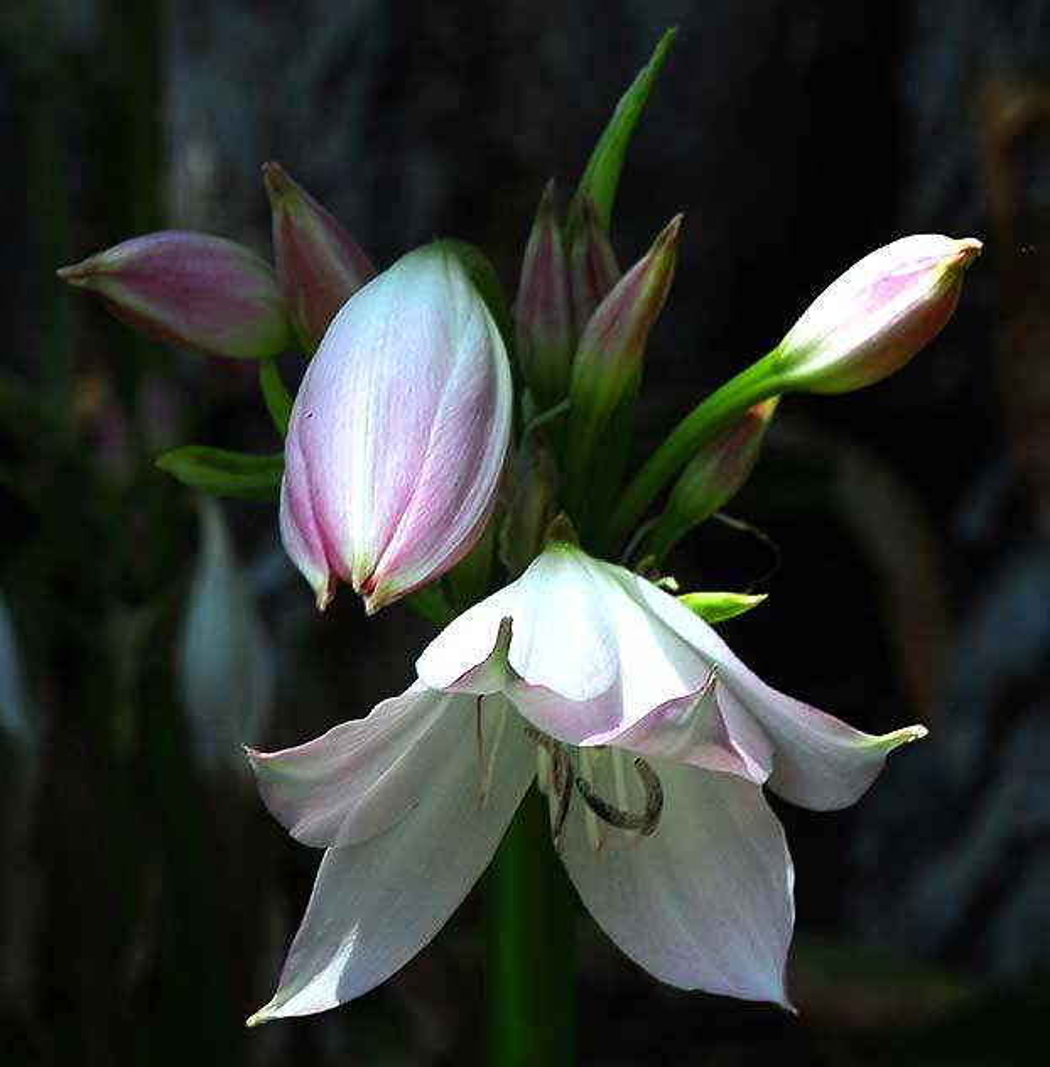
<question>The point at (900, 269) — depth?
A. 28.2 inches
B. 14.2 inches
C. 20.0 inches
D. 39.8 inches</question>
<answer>C</answer>
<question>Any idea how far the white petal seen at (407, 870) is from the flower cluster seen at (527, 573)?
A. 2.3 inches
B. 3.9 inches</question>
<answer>A</answer>
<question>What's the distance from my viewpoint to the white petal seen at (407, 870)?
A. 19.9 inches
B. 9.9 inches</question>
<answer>A</answer>
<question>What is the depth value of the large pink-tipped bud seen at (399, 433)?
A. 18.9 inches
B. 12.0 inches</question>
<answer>A</answer>
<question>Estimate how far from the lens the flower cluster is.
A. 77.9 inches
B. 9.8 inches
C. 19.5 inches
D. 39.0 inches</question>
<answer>C</answer>
